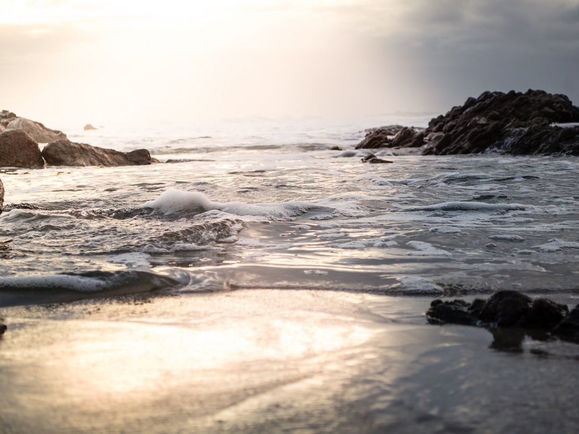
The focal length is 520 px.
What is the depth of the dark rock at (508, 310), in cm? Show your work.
Endpoints: (482, 308), (530, 308)
Actual size: about 18.4 cm
Size in the image = 530 - 482 = 48 px
Distance from the camera = focal length * actual size / size in the image = 520 * 18.4 / 48 = 199.3 cm
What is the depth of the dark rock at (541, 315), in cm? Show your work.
Endpoints: (520, 324), (567, 307)
Actual size: about 19.1 cm
Size in the image = sqrt((567 - 520)^2 + (324 - 307)^2) = 50 px
Distance from the camera = focal length * actual size / size in the image = 520 * 19.1 / 50 = 198.6 cm
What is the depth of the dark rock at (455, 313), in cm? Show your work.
Endpoints: (426, 312), (480, 311)
Actual size: about 21.5 cm
Size in the image = sqrt((480 - 426)^2 + (312 - 311)^2) = 54 px
Distance from the camera = focal length * actual size / size in the image = 520 * 21.5 / 54 = 207.0 cm
